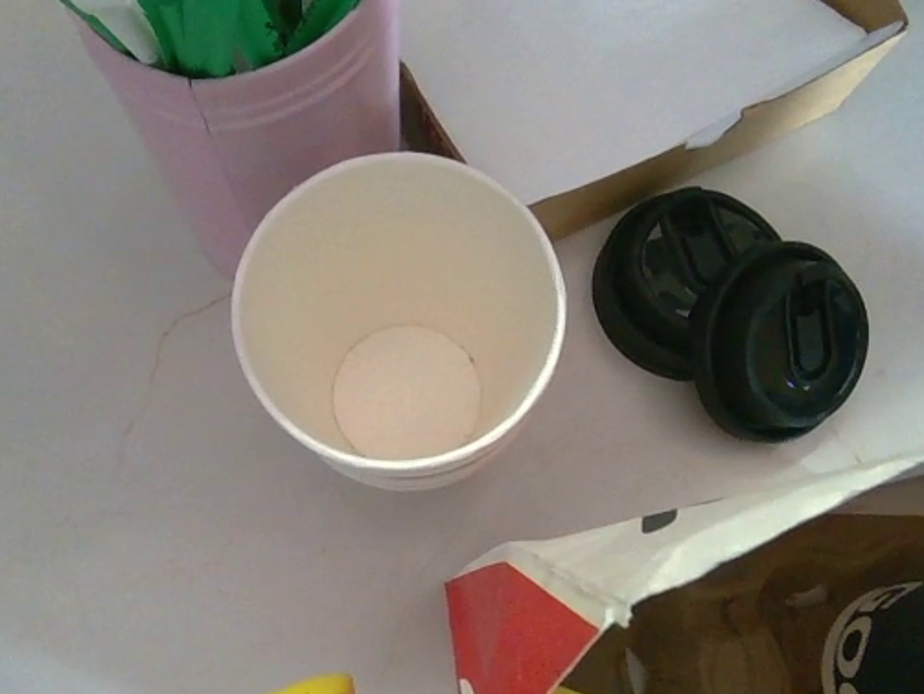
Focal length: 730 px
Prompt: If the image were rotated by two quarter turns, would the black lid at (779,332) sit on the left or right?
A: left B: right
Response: A

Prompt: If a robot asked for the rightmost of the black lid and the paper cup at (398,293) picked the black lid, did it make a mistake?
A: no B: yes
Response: A

